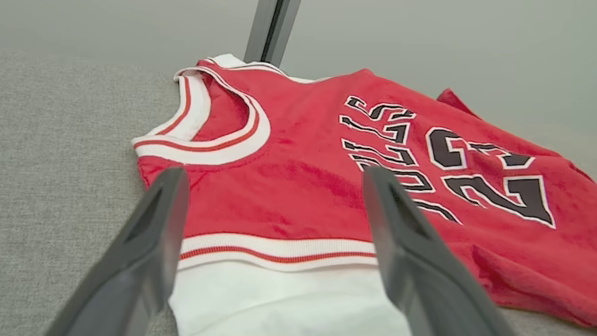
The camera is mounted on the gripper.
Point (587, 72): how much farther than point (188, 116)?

Depth difference is 652 millimeters.

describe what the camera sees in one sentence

A red sleeveless jersey with white trim and black-and-white lettering lies spread out on a grey surface, with two blurry dark gripper fingers in the foreground.

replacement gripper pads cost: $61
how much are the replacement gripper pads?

$61

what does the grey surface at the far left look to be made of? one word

Fabric

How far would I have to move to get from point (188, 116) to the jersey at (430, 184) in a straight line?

Roughly 174 millimeters.

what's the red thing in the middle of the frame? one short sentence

It's a red sports jersey with white trim.

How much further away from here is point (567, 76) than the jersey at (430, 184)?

Roughly 633 millimeters farther from the camera.

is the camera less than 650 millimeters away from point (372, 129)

Yes

